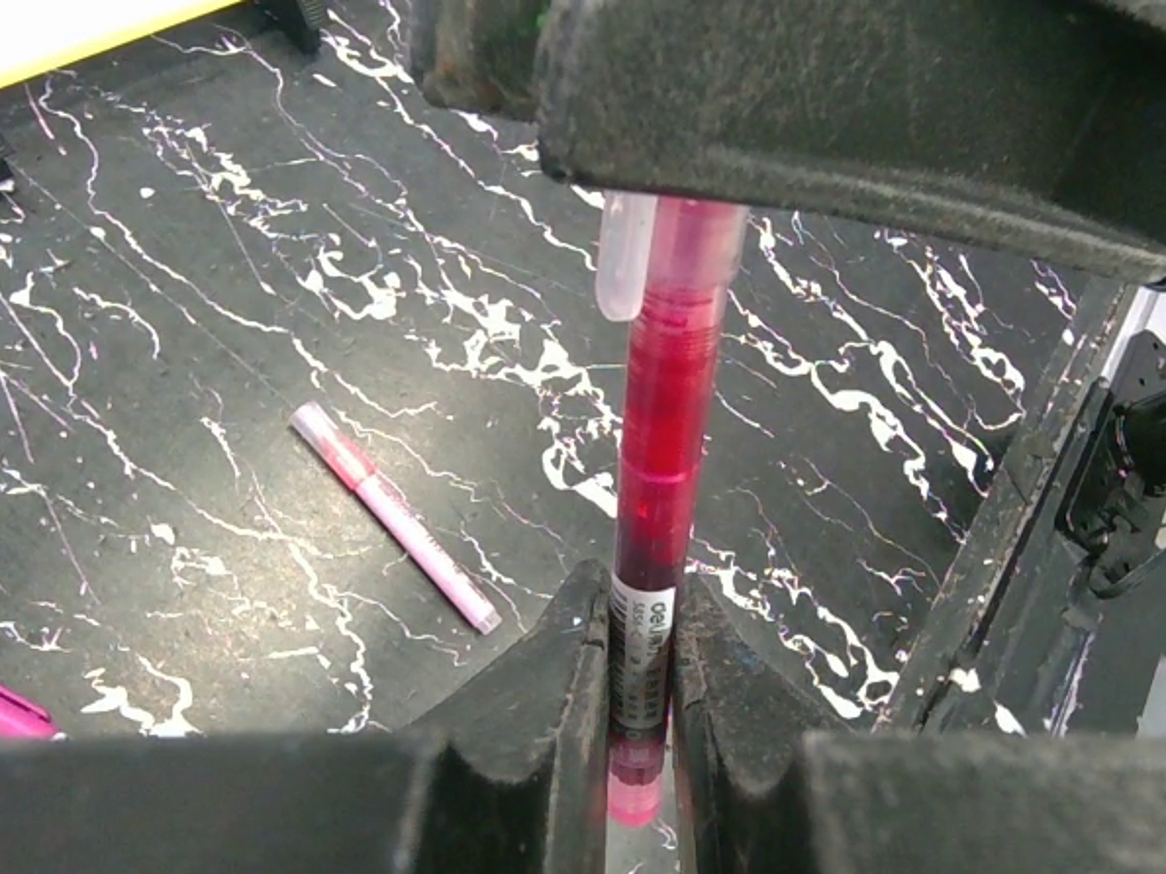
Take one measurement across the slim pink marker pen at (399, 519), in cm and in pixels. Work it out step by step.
Real size ≈ 12.0 cm
Edge pixels: (300, 408), (495, 626)
Size in the image = √((495 − 300)² + (626 − 408)²) = 292 px
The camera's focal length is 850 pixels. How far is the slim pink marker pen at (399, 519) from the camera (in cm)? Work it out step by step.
Distance from the camera = focal length × real size / size in the image = 850 × 12.0 / 292 = 34.9 cm
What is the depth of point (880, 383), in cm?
49.7
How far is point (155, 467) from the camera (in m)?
0.32
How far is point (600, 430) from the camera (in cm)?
41.0
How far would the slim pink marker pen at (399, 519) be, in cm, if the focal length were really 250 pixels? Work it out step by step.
Distance from the camera = focal length × real size / size in the image = 250 × 12.0 / 292 = 10.3 cm
